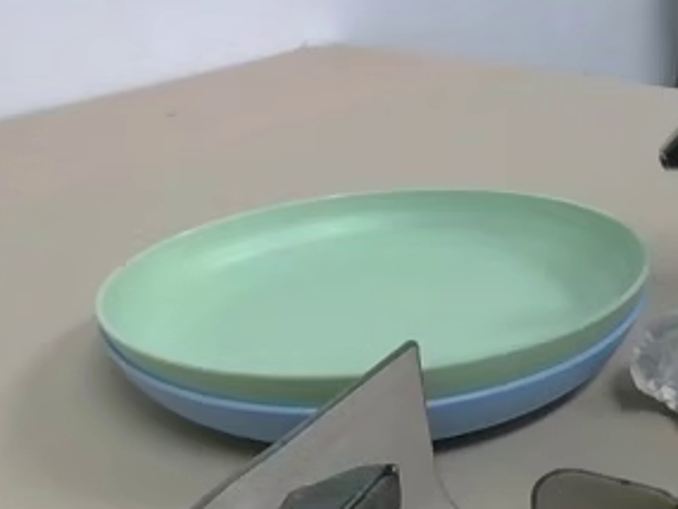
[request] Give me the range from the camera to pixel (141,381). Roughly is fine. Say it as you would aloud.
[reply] Twenty-nine centimetres
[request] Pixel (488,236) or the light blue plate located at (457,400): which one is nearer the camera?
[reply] The light blue plate located at (457,400)
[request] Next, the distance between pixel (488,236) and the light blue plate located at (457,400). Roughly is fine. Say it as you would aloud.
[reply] Sixteen centimetres
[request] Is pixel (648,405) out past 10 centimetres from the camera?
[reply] Yes
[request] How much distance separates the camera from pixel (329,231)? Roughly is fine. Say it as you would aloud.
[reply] Forty-two centimetres
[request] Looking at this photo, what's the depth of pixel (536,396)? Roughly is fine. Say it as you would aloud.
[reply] Twenty-seven centimetres
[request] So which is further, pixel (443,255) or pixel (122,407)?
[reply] Pixel (443,255)
